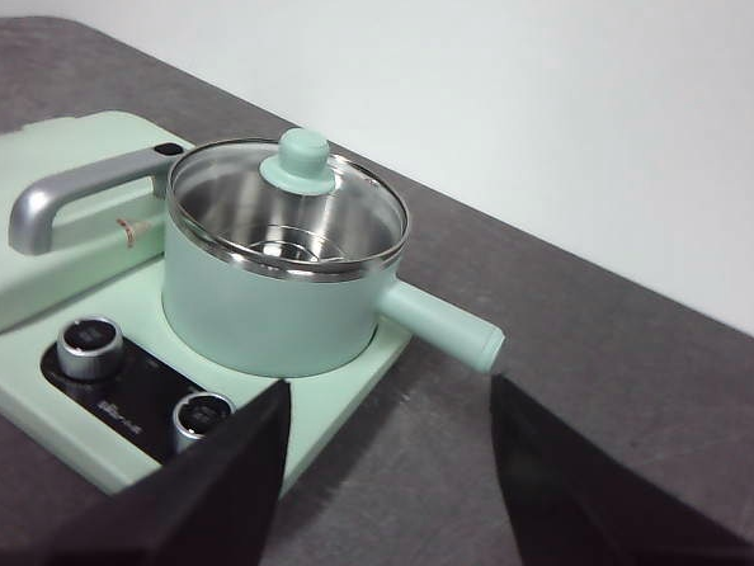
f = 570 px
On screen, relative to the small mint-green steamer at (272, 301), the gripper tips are lower.
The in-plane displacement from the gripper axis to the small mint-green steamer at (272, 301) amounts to 0.068 m to the left and 0.068 m down.
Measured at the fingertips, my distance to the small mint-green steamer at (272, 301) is 0.215 m.
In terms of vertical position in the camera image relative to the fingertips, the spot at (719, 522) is further down.
